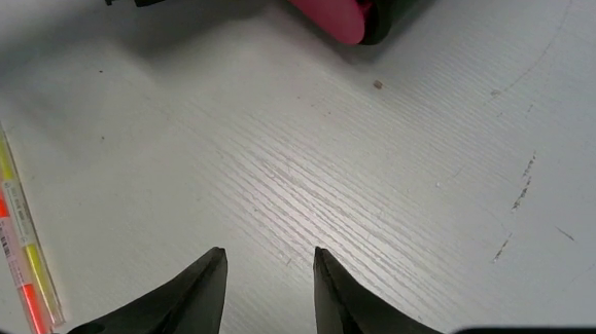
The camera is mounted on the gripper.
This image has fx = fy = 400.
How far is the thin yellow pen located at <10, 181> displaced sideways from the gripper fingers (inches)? Left 7.1 inches
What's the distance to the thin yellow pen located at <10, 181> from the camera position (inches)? 10.6 inches
